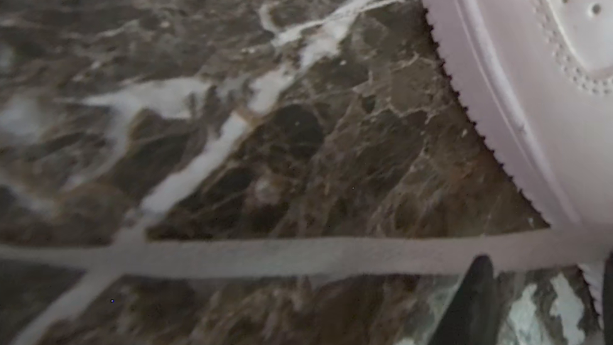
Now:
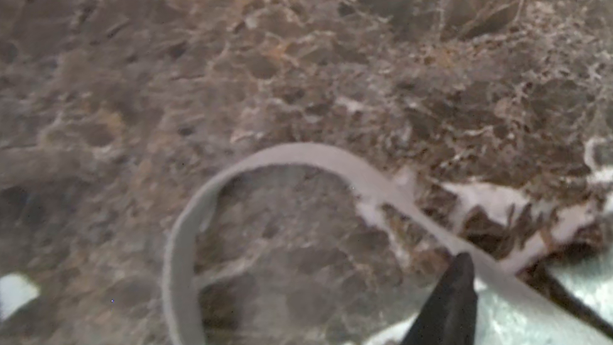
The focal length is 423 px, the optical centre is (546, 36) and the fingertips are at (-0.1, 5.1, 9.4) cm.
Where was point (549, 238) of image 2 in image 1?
[249, 113]
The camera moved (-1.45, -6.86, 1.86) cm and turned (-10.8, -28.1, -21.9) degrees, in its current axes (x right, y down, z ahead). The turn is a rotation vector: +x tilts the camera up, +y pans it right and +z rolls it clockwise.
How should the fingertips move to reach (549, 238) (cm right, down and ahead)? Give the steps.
Match in image 1: (249, 113)
Lens distortion: small
With the camera's turn undone = (249, 113) rotated by (10.8, 28.1, 21.9) degrees = (498, -34)
Shift in y = -34 - 238 = -272 px
Pixels from centre = -34 - 36 = -70 px
Depth = (focal length · move down - pixels from centre · move ahead) / shift = (423 · (-6.86) - (-70) · 1.86) / (-272) = (-2901.78 - (-130.2)) / (-272) = -2771.58 / (-272) = 10.2 cm
Right of the camera ≈ 0.1 cm
Down from the camera ≈ 4.6 cm
From the fingertips = (right, down, depth) - fingertips = (0.1, 4.6, 10.2) - (-0.1, 5.1, 9.4) = (0.2, -0.5, 0.8) cm
Is that point where the fingertips would close? maybe
